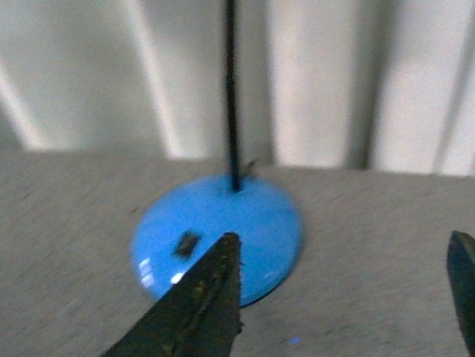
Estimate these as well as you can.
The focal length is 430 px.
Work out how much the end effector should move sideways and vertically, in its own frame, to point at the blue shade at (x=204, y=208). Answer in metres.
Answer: Left: 0.090m, down: 0.154m.
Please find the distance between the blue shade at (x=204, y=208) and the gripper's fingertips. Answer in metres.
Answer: 0.277m.
